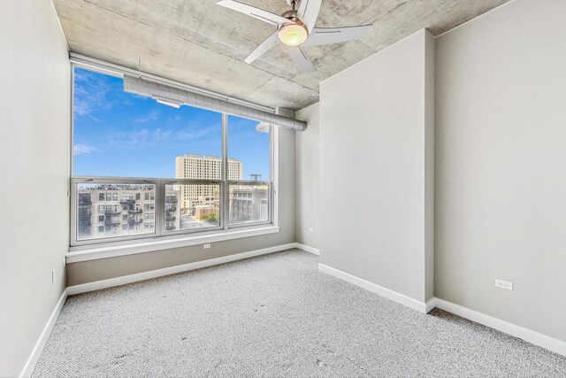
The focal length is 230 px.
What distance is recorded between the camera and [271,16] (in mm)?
1691

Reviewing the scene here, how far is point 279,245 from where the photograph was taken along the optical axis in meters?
4.95

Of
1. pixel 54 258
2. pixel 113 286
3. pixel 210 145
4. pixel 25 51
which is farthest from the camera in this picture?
pixel 210 145

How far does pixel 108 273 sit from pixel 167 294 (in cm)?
96

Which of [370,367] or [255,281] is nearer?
[370,367]

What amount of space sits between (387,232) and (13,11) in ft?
12.5

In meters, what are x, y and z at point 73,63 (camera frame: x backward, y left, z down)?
(-3.06, 2.83, -1.70)

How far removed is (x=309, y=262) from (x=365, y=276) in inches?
50.3

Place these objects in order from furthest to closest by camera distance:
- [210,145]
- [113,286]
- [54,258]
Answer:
1. [210,145]
2. [113,286]
3. [54,258]

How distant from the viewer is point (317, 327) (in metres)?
2.25

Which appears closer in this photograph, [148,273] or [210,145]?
[148,273]

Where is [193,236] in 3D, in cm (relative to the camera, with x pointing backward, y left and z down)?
(-396, 157, 84)

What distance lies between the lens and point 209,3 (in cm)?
220

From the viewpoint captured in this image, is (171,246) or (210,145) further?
(210,145)

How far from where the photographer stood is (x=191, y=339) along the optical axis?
2.08 metres

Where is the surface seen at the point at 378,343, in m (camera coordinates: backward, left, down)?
(-2.04, -0.86, 1.39)

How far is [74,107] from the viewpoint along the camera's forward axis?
3121 millimetres

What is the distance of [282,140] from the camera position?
16.4 feet

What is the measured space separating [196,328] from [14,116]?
2.21 metres

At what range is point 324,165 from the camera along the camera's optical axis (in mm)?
3768

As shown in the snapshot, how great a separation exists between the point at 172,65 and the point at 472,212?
13.9 feet

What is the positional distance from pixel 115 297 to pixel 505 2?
533 centimetres

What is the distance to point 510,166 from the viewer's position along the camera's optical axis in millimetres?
2162
